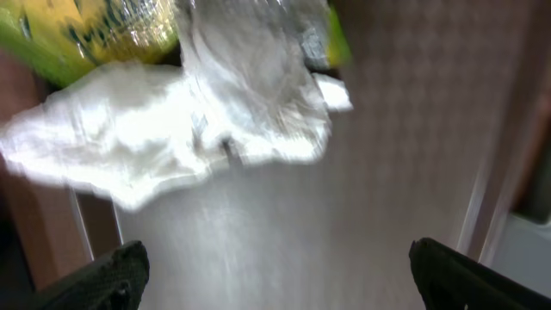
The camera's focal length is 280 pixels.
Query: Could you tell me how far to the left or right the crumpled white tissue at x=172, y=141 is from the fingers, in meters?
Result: 0.053 m left
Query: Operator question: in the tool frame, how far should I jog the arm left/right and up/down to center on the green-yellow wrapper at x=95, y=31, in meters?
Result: 0.075 m left, 0.068 m up
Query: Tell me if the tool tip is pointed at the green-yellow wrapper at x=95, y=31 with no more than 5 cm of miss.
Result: No
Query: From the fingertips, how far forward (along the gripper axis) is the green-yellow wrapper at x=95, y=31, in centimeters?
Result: 5.5 cm
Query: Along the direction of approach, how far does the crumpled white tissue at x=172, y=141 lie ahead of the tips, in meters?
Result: 0.061 m
